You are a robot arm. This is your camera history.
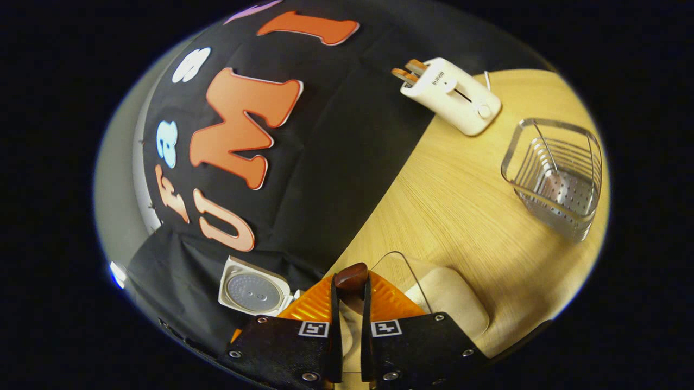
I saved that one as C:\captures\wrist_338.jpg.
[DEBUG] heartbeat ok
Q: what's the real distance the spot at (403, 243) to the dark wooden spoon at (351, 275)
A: 30.0cm
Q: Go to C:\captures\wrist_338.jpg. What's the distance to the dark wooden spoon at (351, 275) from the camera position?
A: 11.1cm
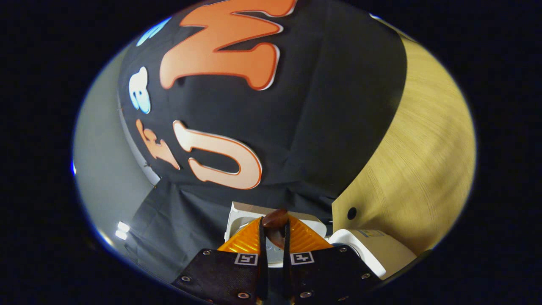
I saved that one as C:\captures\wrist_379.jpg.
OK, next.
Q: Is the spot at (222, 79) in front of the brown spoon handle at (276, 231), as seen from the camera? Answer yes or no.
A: no
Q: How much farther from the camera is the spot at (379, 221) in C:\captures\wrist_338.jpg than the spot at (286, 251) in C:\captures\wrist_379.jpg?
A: 45.9cm
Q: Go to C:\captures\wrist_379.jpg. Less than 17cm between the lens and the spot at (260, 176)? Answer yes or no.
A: no
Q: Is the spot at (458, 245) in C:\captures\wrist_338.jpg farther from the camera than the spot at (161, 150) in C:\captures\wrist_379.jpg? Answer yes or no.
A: no
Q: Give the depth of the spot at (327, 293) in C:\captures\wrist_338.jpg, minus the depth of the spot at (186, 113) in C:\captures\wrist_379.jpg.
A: -20.4cm
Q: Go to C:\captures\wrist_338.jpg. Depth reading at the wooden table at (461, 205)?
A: 26.4cm
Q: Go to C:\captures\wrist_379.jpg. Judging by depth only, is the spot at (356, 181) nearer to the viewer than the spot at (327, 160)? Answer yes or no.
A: no
